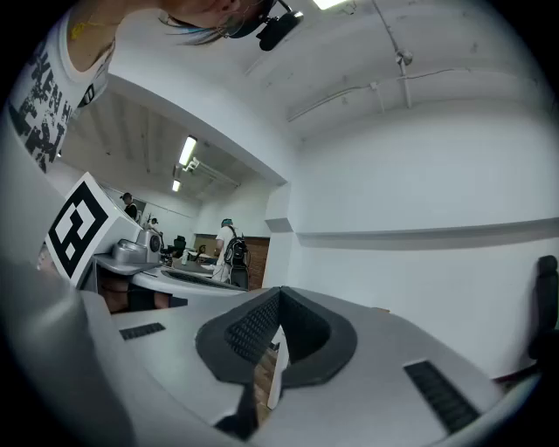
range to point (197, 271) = 162.6 cm
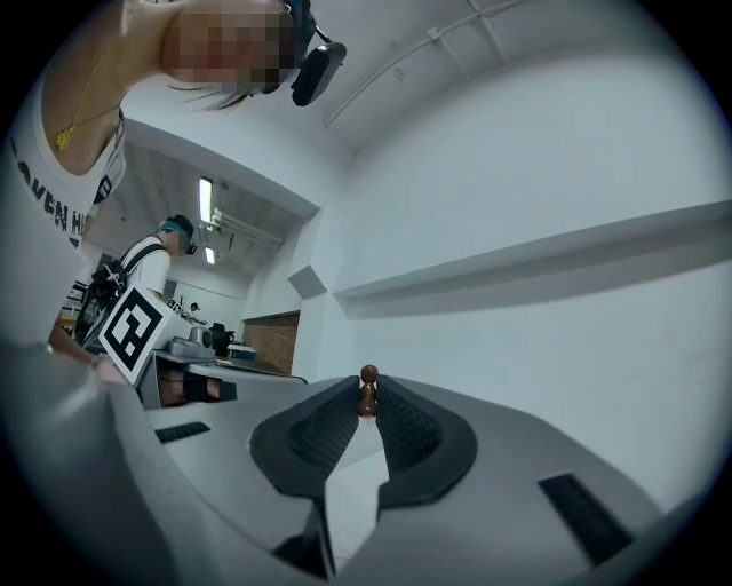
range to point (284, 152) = 110.0 cm
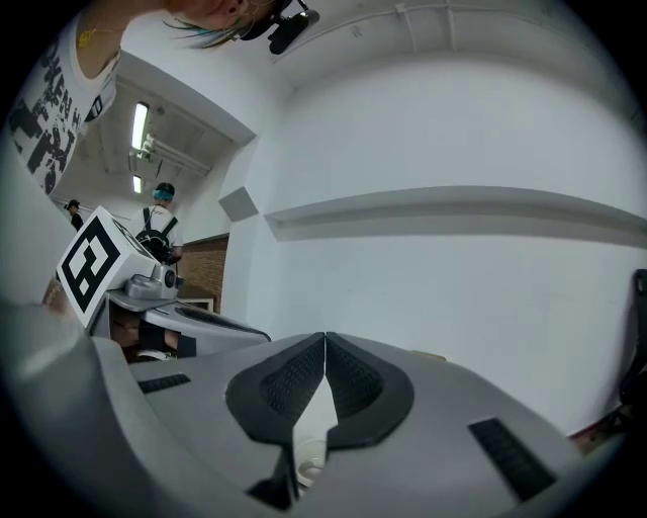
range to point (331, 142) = 81.7 cm
